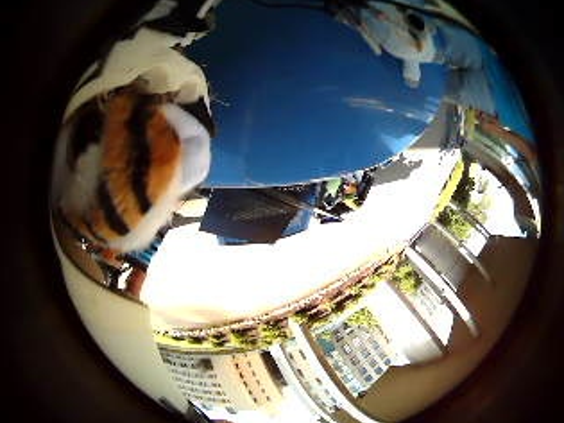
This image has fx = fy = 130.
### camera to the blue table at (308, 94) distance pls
0.095 metres.

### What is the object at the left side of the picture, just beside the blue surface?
An orange, black and white striped plush

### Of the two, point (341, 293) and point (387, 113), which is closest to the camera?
Point (387, 113).

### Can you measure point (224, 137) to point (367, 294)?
7.391 metres.

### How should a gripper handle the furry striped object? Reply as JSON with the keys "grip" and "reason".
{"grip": "close gently around its body", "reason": "it looks soft and would squash under a hard squeeze"}

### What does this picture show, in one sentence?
A round fisheye view shows a furry striped object by a glossy blue surface, with a bright area and upside-down buildings beyond it.

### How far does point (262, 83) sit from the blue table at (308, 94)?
0.045 metres.

